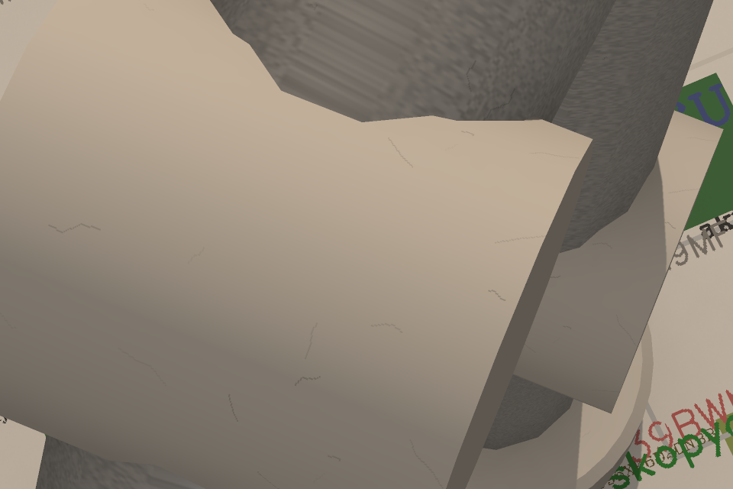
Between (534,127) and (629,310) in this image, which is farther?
(629,310)

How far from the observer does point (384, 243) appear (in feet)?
1.425

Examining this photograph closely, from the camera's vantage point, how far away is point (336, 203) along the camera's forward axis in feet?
1.431

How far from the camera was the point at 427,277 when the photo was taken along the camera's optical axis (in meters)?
0.433

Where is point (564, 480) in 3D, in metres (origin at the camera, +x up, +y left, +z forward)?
(-0.077, -0.064, 0.878)

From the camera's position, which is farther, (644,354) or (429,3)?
(644,354)

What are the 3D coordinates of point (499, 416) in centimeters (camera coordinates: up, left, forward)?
(-5.3, -4.1, 83.6)

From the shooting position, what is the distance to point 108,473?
466mm

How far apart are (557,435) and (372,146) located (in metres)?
0.451

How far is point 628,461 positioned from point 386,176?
19.39 inches

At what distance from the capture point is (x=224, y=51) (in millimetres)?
451

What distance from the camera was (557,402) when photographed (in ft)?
2.797

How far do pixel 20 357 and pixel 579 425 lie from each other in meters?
0.455

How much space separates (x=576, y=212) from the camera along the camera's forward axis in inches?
26.90

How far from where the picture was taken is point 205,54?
0.450 metres

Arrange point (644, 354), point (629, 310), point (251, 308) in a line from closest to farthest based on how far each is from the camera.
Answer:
point (251, 308), point (629, 310), point (644, 354)

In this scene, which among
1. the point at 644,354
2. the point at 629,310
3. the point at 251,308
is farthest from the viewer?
the point at 644,354

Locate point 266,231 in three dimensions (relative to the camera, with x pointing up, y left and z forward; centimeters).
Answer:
(0.2, 1.6, 43.5)

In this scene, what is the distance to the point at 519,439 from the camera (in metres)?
0.877

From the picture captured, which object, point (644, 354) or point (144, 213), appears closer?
point (144, 213)

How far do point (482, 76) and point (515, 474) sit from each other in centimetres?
44.0

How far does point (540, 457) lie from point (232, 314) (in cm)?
45.6

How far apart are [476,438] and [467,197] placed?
0.052 meters
